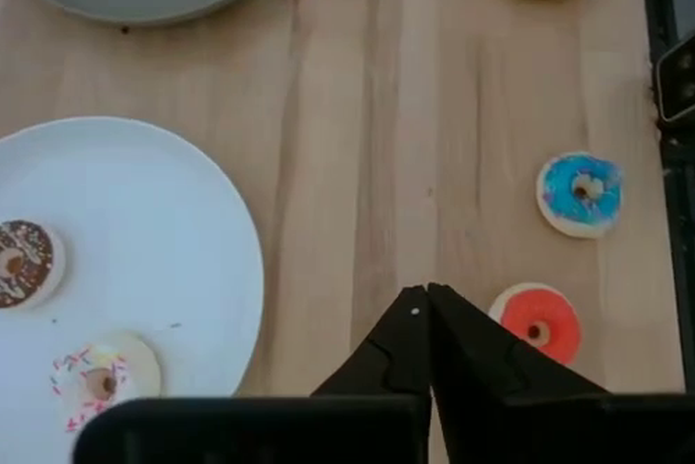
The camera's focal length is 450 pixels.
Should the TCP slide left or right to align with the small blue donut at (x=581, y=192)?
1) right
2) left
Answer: 1)
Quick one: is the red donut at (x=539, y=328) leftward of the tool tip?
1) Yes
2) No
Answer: 2)
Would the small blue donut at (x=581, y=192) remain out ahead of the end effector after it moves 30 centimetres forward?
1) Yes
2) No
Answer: 2)
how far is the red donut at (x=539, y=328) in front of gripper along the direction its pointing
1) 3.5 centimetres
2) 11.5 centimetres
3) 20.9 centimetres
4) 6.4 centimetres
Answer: 2)
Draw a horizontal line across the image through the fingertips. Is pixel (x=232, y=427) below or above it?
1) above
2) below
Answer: 2)
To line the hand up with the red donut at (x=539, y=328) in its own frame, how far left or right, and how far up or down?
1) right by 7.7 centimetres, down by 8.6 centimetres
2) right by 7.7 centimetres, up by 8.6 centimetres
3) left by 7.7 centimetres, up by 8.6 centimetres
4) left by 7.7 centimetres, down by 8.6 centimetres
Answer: 1)
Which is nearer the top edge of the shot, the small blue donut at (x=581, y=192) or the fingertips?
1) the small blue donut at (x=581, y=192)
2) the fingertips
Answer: 1)
